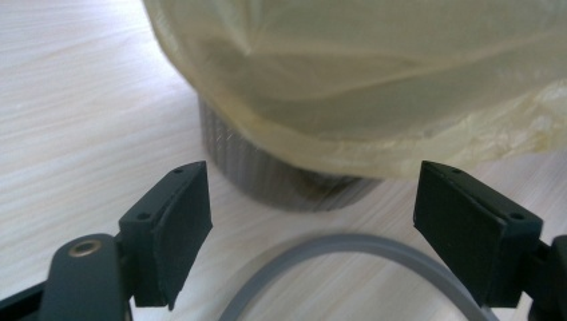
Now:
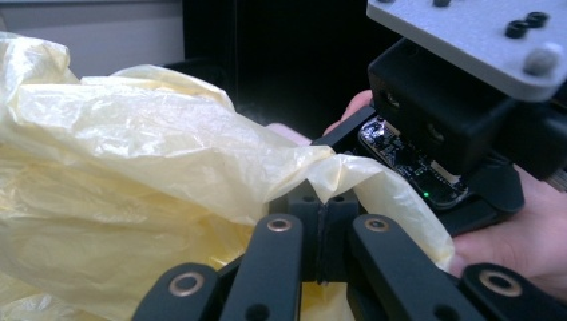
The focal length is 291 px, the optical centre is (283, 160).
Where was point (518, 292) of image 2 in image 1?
on the gripper
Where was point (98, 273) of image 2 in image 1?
out of view
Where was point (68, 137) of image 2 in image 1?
out of view
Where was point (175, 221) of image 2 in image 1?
out of view
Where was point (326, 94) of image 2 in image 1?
out of view
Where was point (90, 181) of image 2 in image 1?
out of view
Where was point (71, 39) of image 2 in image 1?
out of view
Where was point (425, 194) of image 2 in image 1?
out of view
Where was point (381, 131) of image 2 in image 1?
out of view
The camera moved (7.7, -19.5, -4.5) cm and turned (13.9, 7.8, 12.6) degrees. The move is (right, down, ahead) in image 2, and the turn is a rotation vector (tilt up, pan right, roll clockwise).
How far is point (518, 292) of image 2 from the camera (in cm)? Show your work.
In image 1: it moves with the camera, so can't triangulate
Depth ≈ 5.3 cm
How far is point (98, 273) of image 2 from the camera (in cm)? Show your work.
In image 1: out of view, so can't triangulate
Depth ≈ 12.4 cm
